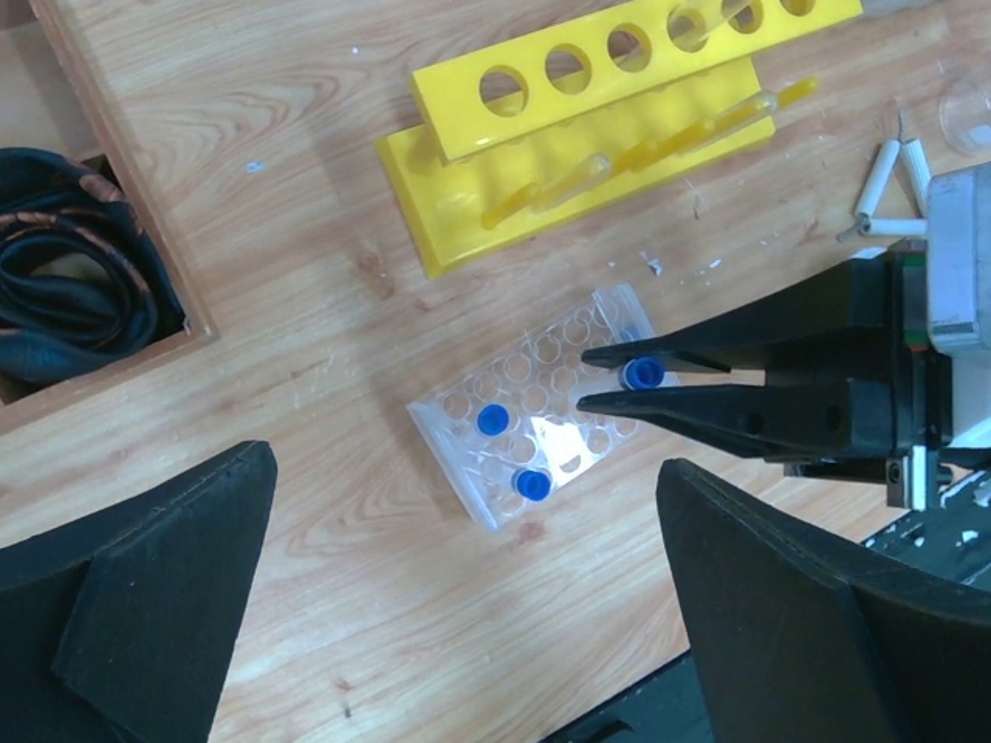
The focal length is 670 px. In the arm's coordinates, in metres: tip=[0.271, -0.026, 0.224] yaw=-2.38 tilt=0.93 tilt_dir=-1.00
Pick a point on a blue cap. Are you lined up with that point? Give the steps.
Blue cap: pixel (493, 418)
Going straight down, the gripper lands at: (369, 423)
Error right in the picture ≈ 0.045 m
Error up in the picture ≈ 0.005 m
Picture right, in the arm's axes = (cos(yaw), sin(yaw)) = (cos(-2.38), sin(-2.38)) = (-0.724, -0.690)
Picture up, in the arm's axes = (-sin(yaw), cos(yaw)) = (0.690, -0.724)
Move = error right × picture right + error up × picture up = 0.045 × (-0.724, -0.690) + 0.005 × (0.690, -0.724) = (-0.029, -0.035) m
Target = tip + move = (0.271, -0.026) + (-0.029, -0.035) = (0.242, -0.061) m
Length of the move = √((-0.029)² + (-0.035)²) = 0.045 m
Lined up (within 0.02 m)? 0.045 ≥ 0.02, so no
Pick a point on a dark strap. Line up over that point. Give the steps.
Dark strap: pixel (22, 263)
Going straight down, the gripper lands at: (369, 423)
Error right in the picture ≈ -0.148 m
Error up in the picture ≈ 0.066 m
Picture right, in the arm's axes = (cos(yaw), sin(yaw)) = (cos(-2.38), sin(-2.38)) = (-0.724, -0.690)
Picture up, in the arm's axes = (-sin(yaw), cos(yaw)) = (0.690, -0.724)
Move = error right × picture right + error up × picture up = -0.148 × (-0.724, -0.690) + 0.066 × (0.690, -0.724) = (0.153, 0.054) m
Target = tip + move = (0.271, -0.026) + (0.153, 0.054) = (0.424, 0.028) m
Length of the move = √(0.153² + 0.054²) = 0.162 m
Lined up before the move (within 0.02 m)? 0.162 ≥ 0.02, so no
